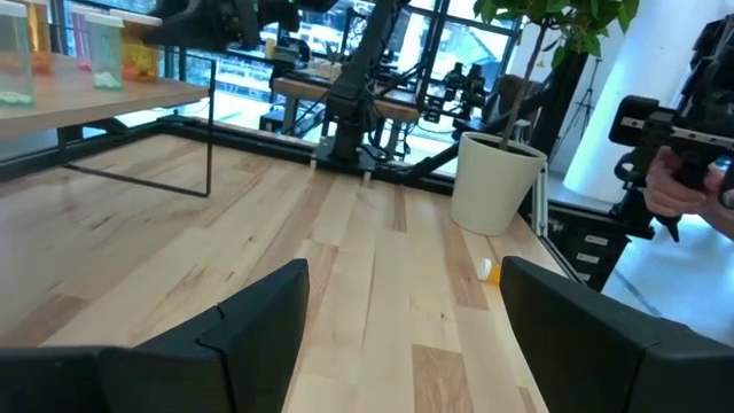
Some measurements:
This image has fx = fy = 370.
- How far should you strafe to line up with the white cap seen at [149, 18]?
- left 24.2 centimeters
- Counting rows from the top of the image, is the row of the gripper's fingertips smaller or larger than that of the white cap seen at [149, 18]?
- larger
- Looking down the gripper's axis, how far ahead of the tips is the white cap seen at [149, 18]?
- about 33.0 centimeters
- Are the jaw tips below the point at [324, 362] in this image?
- no
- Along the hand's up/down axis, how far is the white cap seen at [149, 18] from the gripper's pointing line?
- up 11.2 centimeters
